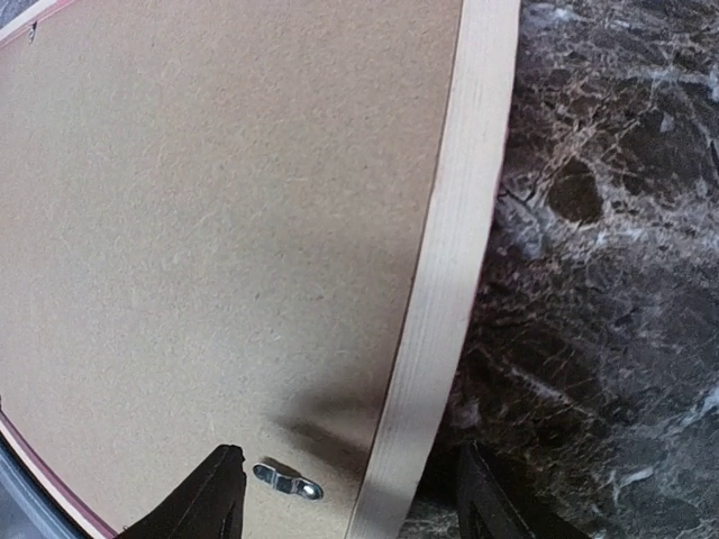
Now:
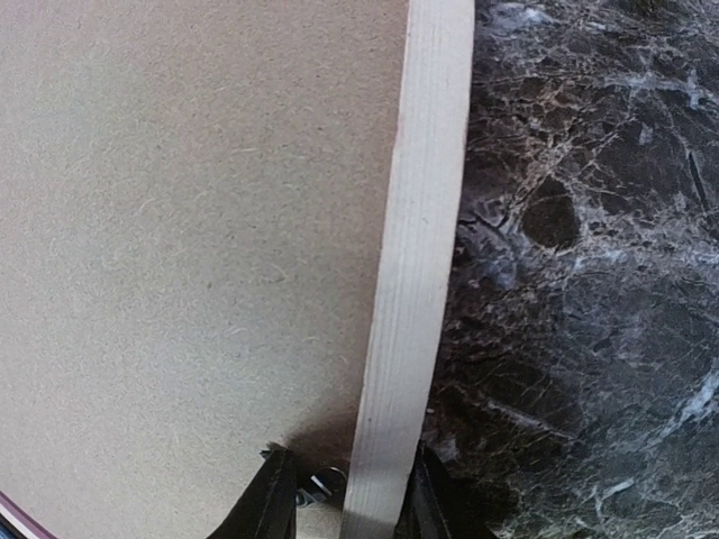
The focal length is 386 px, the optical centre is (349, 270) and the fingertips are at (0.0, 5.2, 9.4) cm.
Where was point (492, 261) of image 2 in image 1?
[519, 231]
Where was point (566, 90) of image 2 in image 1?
[591, 80]
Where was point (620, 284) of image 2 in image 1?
[642, 262]
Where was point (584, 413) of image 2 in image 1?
[604, 390]
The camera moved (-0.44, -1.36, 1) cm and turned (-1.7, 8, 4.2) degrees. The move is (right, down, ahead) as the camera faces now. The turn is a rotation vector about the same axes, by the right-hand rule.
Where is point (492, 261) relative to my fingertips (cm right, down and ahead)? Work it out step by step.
In image 1: (519, 231)
Lens distortion: small
With the camera's turn undone = (519, 231) rotated by (1.7, -8, -4.2) degrees = (455, 212)
Parallax in y = 212 - 261 = -49 px
Pixels from centre = 212 - 270 = -58 px
Depth = (focal length * move down - pixels from centre * move ahead) / parallax = (386 * (-1.36) - (-58) * 1) / (-49) = (-524.96 - (-58)) / (-49) = -466.96 / (-49) = 9.5 cm
Right of the camera ≈ 3.7 cm
Down from the camera ≈ -0.2 cm
Offset = (right, down, depth) - fingertips = (3.7, -0.2, 9.5) - (0.0, 5.2, 9.4) = (3.7, -5.4, 0.1) cm
Is that point where the fingertips would close? no
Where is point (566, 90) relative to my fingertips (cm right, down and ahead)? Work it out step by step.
In image 1: (591, 80)
Lens distortion: too large to triangulate
Depth by eye ≈ 8.1 cm
Right of the camera ≈ 5.6 cm
Down from the camera ≈ -4.6 cm
Offset = (right, down, depth) - fingertips = (5.6, -4.6, 8.1) - (0.0, 5.2, 9.4) = (5.6, -9.8, -1.3) cm
Is that point where the fingertips would close? no
